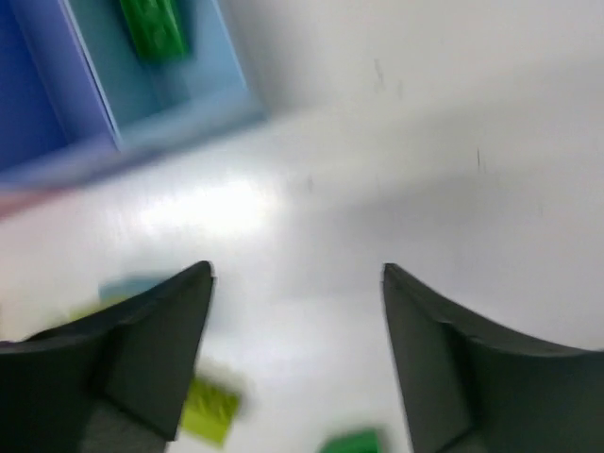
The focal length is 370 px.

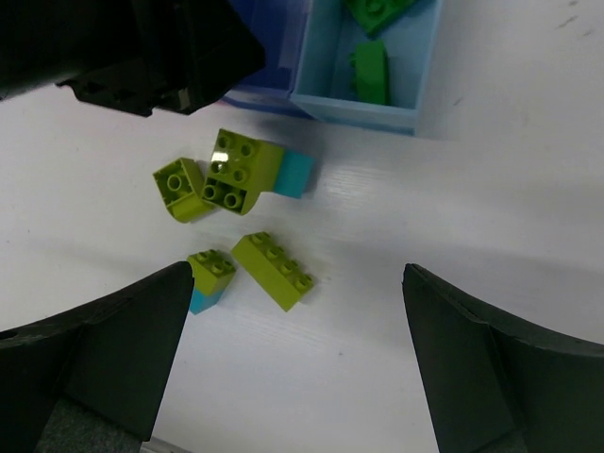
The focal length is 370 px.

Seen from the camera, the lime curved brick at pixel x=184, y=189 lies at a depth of 12.0 in.
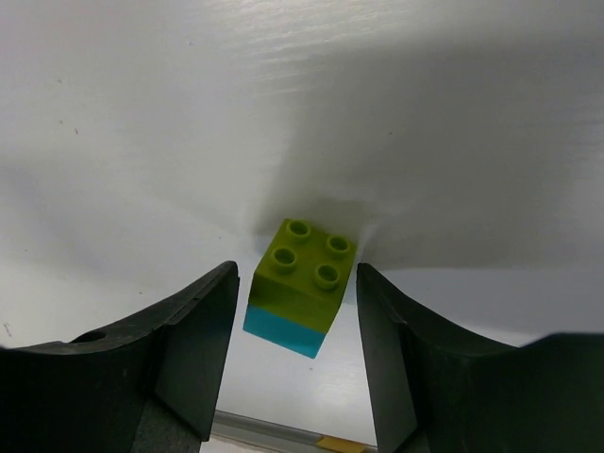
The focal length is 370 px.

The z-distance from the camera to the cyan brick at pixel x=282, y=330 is 5.5 in.
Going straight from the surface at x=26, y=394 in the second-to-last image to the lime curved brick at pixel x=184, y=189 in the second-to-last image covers 10.0 in.
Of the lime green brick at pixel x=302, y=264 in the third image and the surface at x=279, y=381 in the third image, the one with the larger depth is the surface at x=279, y=381 in the third image.
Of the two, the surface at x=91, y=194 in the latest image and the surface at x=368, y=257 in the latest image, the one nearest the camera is the surface at x=368, y=257 in the latest image.
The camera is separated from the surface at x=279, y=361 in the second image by 12.4 in.
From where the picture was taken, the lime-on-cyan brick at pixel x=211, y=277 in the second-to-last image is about 11.4 in away.
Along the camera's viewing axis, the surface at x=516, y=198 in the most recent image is 4.5 in out.
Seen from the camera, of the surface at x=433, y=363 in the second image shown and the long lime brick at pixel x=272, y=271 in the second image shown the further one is the long lime brick at pixel x=272, y=271 in the second image shown.
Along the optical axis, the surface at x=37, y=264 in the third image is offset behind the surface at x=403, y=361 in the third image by 6.3 in.
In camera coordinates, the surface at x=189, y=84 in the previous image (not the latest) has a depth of 6.7 in.
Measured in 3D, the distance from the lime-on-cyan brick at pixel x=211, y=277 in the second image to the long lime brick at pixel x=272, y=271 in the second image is 2.1 in.
